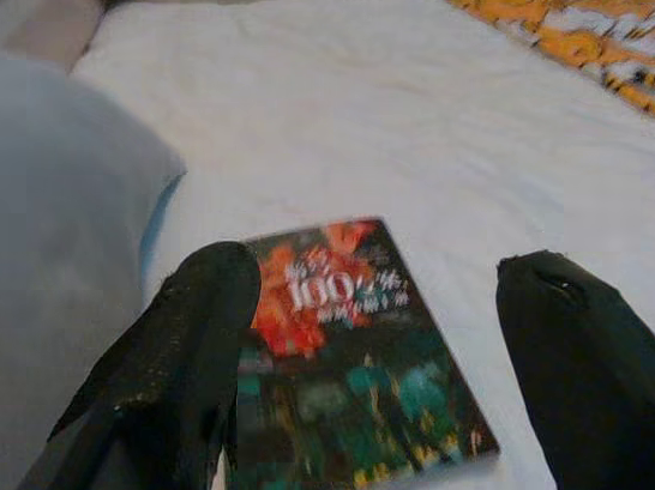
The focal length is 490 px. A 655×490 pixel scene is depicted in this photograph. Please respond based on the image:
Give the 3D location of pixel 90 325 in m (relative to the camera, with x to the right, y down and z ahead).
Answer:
(-0.118, 0.040, 0.246)

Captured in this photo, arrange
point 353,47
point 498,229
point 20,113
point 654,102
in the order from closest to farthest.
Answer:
point 20,113
point 498,229
point 654,102
point 353,47

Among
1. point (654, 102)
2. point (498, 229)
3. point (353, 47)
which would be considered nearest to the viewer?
point (498, 229)

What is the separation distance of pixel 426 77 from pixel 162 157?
0.401 meters

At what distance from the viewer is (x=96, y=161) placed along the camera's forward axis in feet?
1.056

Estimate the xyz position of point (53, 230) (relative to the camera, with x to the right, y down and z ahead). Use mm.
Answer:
(-144, -8, 259)

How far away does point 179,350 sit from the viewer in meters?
0.065

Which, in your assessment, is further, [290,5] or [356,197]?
[290,5]

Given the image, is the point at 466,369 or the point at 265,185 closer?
the point at 466,369

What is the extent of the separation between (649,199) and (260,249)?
362mm

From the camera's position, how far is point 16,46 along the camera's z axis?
1.942 feet

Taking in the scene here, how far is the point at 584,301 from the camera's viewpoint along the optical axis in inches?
2.94

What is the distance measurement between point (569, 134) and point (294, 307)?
398mm

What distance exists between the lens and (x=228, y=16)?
34.70 inches

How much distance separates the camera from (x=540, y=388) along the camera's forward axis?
82mm

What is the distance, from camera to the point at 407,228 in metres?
0.417

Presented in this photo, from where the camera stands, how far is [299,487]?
0.249m

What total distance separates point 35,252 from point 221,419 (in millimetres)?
209

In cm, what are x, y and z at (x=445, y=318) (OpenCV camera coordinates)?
(8.3, 5.2, 34.3)

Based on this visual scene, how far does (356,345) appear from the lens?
30.7 cm

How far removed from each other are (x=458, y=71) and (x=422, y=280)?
1.405 ft

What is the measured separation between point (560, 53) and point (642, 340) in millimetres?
773

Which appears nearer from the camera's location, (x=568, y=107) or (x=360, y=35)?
(x=568, y=107)
